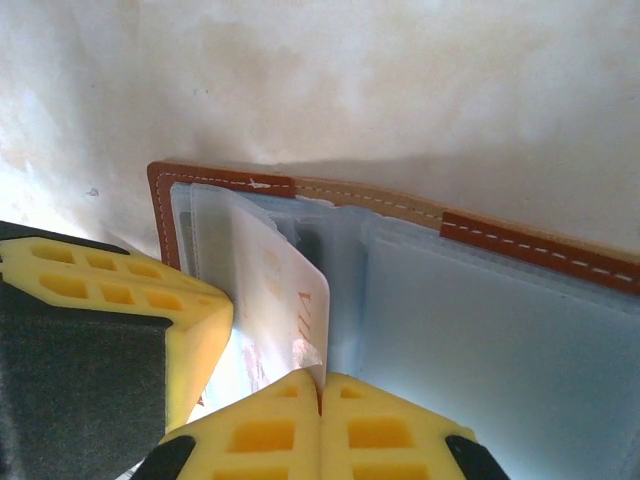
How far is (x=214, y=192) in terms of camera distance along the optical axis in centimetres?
12.0

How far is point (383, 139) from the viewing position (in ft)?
0.309

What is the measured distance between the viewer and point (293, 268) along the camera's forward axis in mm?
98

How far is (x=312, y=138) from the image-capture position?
0.103 meters

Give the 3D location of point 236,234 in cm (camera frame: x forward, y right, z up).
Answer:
(11.8, -2.5, 0.3)

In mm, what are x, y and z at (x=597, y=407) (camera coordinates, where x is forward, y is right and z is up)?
(86, 62, -36)

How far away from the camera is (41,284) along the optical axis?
0.288 ft

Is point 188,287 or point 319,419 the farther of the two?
point 188,287

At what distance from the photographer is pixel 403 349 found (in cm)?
10.7

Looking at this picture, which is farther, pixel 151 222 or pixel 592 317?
pixel 151 222

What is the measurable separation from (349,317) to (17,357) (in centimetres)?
7.5

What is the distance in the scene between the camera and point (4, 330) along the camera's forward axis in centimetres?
7.0

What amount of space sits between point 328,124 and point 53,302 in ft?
0.242

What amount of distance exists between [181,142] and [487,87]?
0.091 meters

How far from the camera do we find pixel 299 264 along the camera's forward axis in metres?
0.096

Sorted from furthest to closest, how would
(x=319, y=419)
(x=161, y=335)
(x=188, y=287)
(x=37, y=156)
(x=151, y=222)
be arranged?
1. (x=37, y=156)
2. (x=151, y=222)
3. (x=188, y=287)
4. (x=161, y=335)
5. (x=319, y=419)

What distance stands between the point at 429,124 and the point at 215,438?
76mm

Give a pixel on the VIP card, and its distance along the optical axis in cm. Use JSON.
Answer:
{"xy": [290, 310], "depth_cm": 10.2}
